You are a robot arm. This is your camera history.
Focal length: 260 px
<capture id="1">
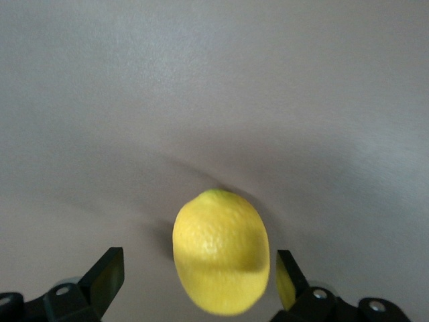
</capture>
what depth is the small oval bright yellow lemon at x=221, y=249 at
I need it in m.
0.14 metres
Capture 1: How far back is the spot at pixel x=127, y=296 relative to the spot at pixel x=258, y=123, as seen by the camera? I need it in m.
0.03 metres
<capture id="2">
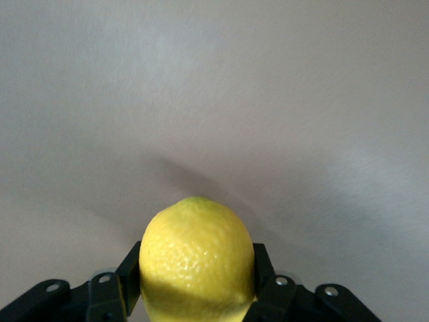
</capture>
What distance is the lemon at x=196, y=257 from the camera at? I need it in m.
0.12 metres
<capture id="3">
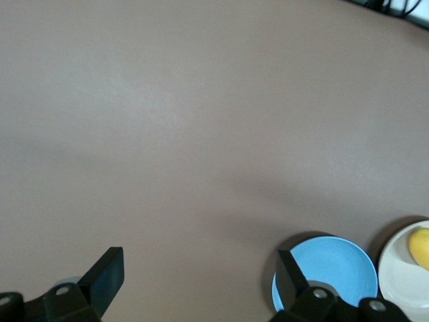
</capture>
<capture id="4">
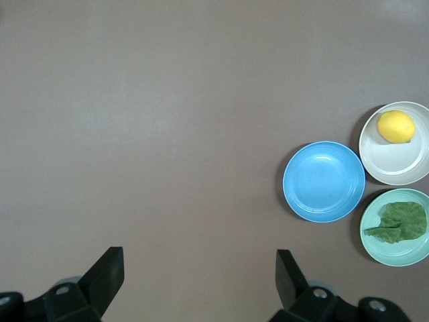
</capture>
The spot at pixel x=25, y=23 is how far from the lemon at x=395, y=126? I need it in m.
0.88 metres
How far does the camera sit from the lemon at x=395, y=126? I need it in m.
0.56 metres
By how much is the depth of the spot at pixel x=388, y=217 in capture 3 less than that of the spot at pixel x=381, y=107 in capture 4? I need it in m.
0.13 metres
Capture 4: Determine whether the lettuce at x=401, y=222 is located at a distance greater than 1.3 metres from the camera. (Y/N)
N
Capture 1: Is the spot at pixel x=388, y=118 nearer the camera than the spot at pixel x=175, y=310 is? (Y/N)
Y
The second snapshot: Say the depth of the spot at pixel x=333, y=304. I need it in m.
0.10 metres
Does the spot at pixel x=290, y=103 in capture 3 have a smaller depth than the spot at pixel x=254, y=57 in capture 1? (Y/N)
N
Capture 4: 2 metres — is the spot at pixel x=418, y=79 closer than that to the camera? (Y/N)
Y
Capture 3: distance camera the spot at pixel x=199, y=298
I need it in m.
0.50 metres
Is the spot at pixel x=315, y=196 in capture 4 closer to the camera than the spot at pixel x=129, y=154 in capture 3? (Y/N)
N
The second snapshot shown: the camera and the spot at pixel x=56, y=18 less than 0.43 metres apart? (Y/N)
Y
